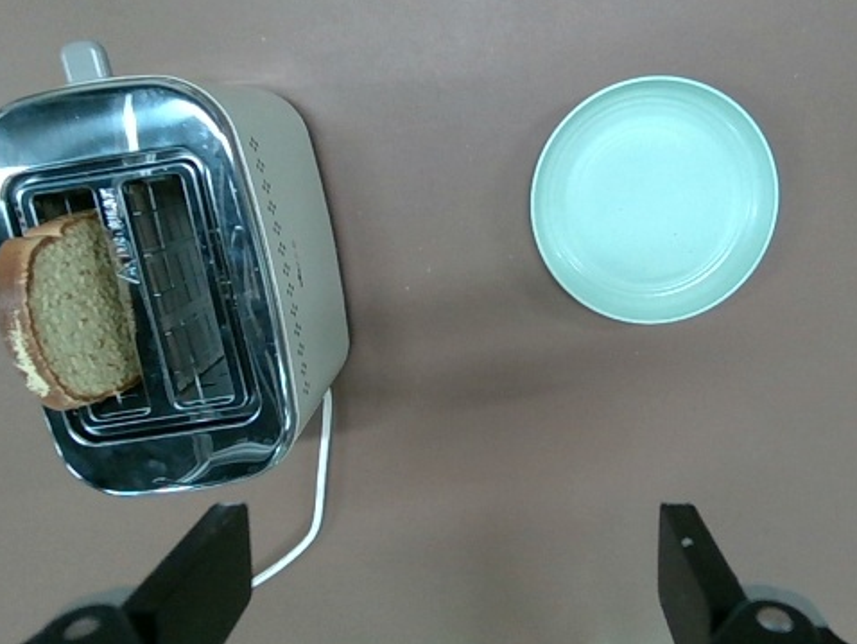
The width across the blue plate at (657, 176) works out to 198 millimeters.
Going straight from the blue plate at (657, 176) to the toaster at (198, 176) covers 348 millimeters.
Of the blue plate at (657, 176) and the toaster, the camera is closer to the toaster.
